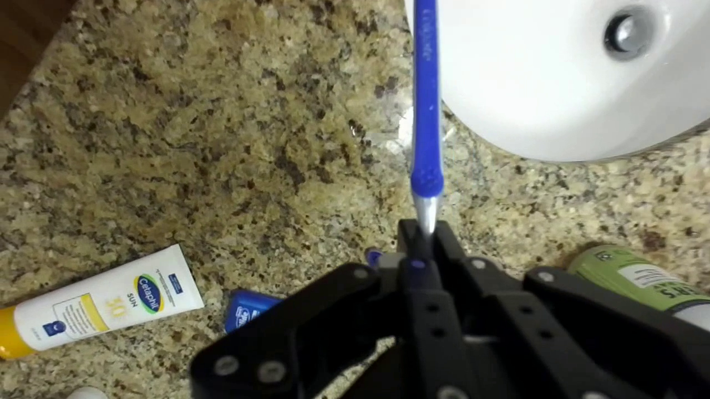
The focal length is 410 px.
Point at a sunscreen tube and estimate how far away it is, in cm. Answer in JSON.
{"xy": [106, 301], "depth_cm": 33.0}
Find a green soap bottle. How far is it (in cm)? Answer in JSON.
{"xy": [627, 277], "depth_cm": 30.8}
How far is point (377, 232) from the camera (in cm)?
34.5
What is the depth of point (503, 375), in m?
0.085
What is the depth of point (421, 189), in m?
0.148
